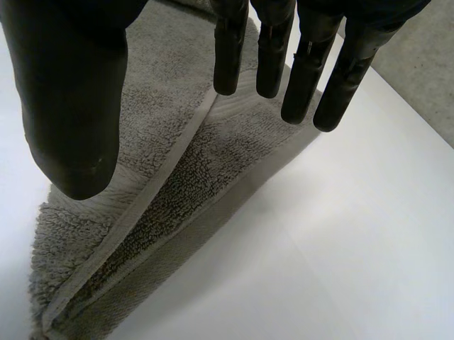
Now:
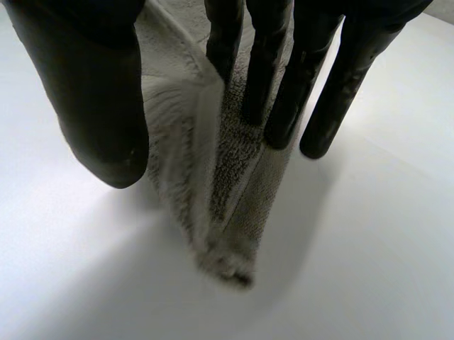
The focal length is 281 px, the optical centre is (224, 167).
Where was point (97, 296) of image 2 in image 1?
out of view
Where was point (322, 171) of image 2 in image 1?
[232, 268]
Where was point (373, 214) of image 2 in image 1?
[257, 328]
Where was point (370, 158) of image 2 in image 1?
[288, 268]
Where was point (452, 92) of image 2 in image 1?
[408, 221]
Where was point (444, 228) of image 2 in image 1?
out of view
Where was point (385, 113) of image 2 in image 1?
[329, 225]
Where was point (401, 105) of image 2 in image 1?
[350, 221]
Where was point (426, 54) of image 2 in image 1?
[406, 173]
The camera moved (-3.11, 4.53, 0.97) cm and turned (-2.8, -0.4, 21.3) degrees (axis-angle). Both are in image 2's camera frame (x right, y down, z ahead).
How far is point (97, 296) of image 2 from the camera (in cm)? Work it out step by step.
Match in image 1: out of view, so can't triangulate
Depth by eye ~ 11.1 cm
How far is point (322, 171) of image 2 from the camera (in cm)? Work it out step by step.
Match in image 1: (232, 268)
Lens distortion: small
Without the rotation = (232, 268) rotated by (2.8, 0.4, -21.3) degrees = (267, 243)
Parallax in y = 243 - 171 = 72 px
Pixels from centre = 243 - 167 = 76 px
Depth = (focal length * move down - pixels from centre * move ahead) / parallax = (281 * 4.53 - 76 * 0.97) / 72 = (1272.93 - 73.72) / 72 = 1199.21 / 72 = 16.7 cm
